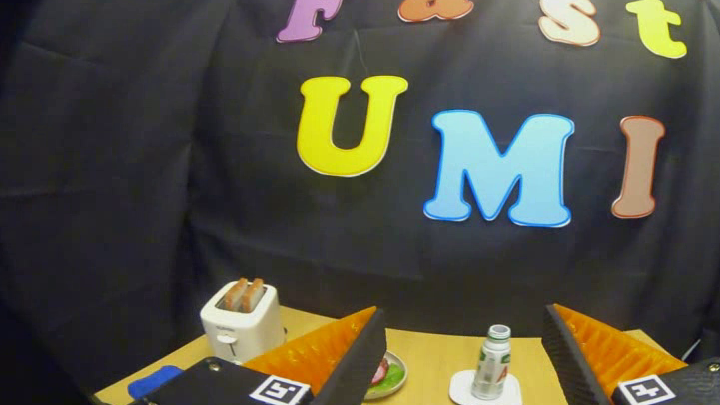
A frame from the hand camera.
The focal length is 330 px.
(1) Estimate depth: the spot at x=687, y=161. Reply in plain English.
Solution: Maybe 19.2 inches.
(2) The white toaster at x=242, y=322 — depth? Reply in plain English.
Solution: Depth: 20.1 inches.
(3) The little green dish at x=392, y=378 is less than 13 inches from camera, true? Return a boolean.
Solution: false
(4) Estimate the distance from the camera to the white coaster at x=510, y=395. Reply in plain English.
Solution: The depth is 18.0 inches.
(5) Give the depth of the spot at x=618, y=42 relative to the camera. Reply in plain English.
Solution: It's 20.9 inches away.
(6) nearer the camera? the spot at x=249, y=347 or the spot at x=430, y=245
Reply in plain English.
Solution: The spot at x=249, y=347, it seems.
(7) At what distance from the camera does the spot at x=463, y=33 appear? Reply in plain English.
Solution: It's 26.6 inches away.
